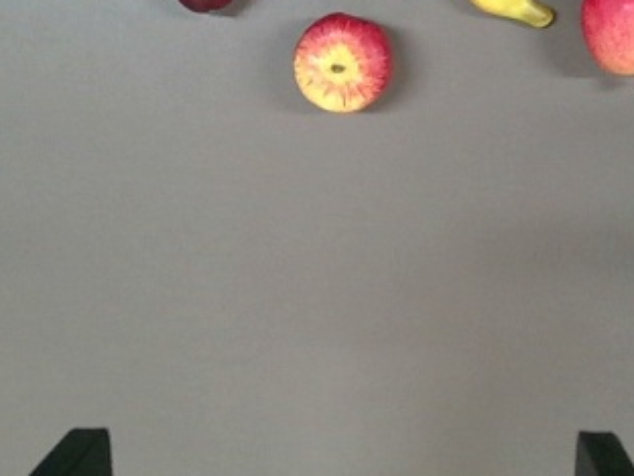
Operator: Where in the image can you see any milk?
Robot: no milk in view
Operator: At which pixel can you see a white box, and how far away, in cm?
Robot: no white box in view
